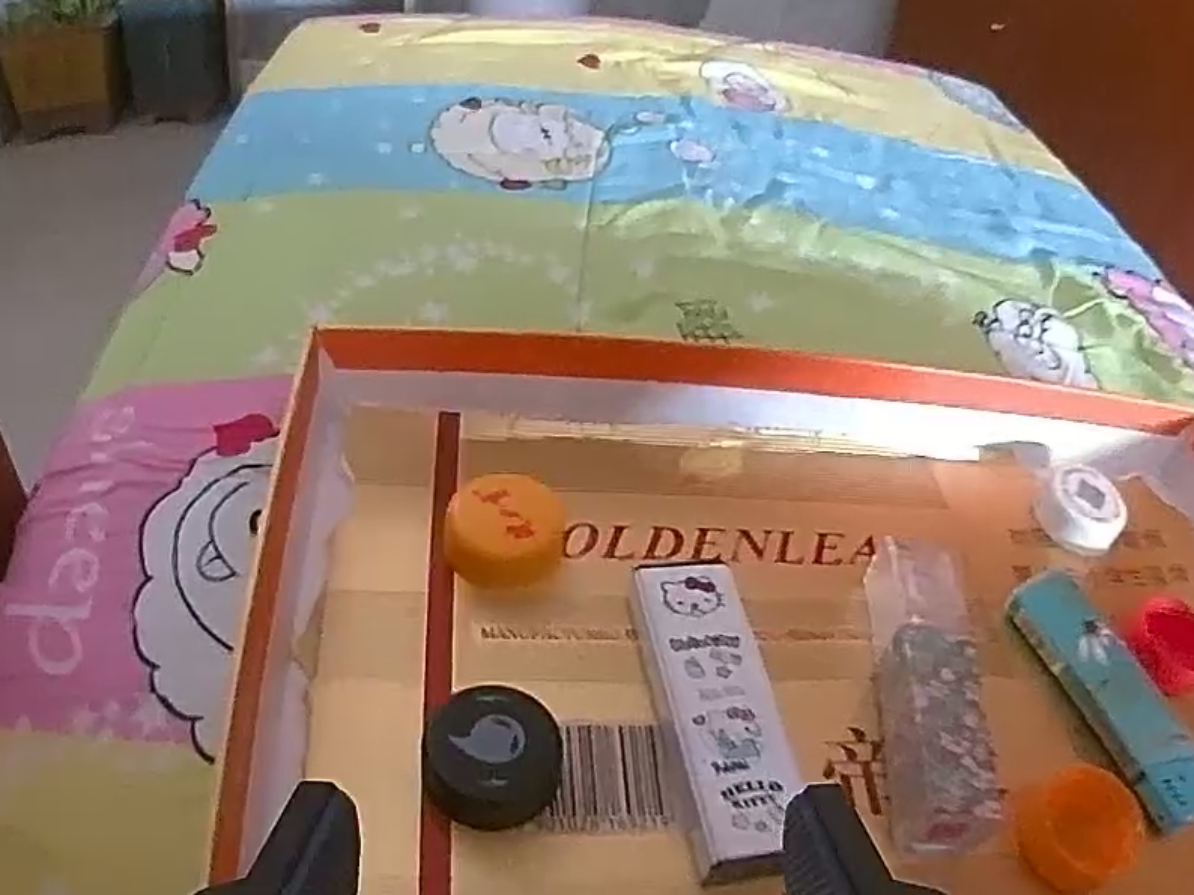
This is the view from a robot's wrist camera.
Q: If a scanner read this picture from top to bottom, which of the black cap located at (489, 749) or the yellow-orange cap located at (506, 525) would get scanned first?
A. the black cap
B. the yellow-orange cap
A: B
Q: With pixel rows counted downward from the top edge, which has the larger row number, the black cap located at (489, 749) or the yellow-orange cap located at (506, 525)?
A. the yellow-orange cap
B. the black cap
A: B
